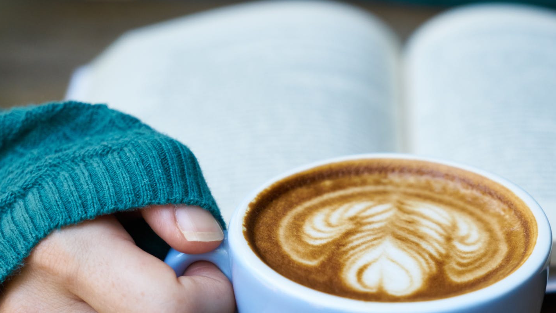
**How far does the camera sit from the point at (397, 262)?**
33.8 centimetres

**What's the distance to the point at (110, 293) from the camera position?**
32.9 centimetres

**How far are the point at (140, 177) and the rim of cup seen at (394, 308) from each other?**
9.4 centimetres

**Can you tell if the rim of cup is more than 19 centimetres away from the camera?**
yes

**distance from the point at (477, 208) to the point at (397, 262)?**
4.2 centimetres

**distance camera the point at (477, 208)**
36.5 centimetres

